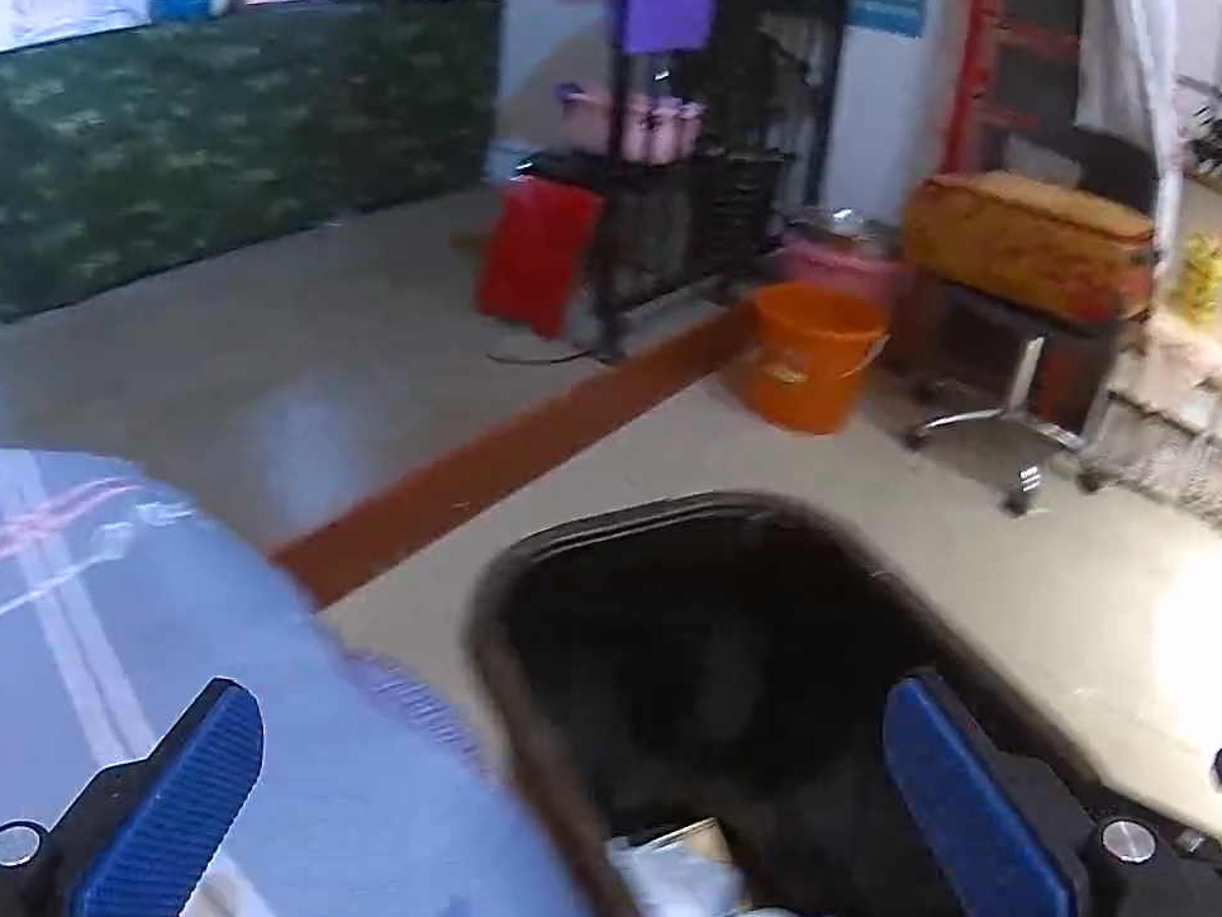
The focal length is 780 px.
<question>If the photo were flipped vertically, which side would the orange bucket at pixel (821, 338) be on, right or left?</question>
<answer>right</answer>
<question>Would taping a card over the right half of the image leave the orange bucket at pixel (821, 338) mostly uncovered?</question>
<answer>no</answer>
